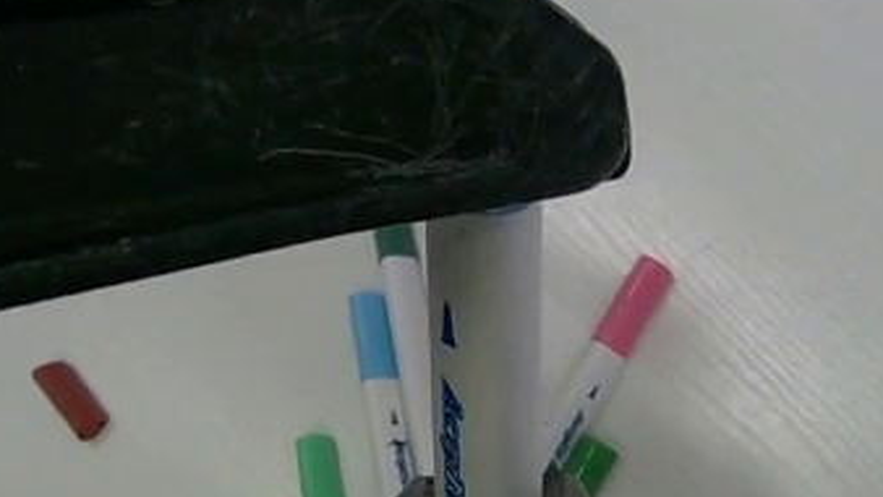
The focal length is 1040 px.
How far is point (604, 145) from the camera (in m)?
0.099
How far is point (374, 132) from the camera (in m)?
0.091
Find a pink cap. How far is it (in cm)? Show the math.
Location: (646, 286)
Endpoints: (609, 346), (660, 263)
Apparent size = √((660 - 609)² + (346 - 263)²) = 97 px
Actual size ≈ 2.9 cm
Depth = focal length × actual size / apparent size = 1040 × 2.9 / 97 = 31.1 cm
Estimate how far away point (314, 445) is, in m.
0.331
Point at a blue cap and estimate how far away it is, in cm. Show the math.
Location: (367, 307)
Endpoints: (365, 291), (380, 378)
Apparent size = √((380 - 365)² + (378 - 291)²) = 88 px
Actual size ≈ 2.9 cm
Depth = focal length × actual size / apparent size = 1040 × 2.9 / 88 = 34.3 cm
